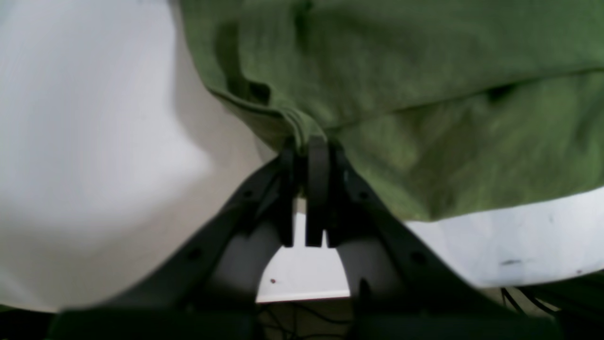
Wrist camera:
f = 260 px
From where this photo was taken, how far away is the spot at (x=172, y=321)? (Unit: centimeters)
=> Its depth is about 4 centimeters.
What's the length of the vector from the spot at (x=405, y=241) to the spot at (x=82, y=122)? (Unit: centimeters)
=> Just about 20 centimeters.
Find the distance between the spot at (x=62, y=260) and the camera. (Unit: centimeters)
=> That's 16 centimeters.
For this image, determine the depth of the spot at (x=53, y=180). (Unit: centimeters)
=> I'd say 16 centimeters.
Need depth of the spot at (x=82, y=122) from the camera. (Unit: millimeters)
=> 158 millimeters from the camera.
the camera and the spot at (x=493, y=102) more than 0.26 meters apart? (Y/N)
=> N.
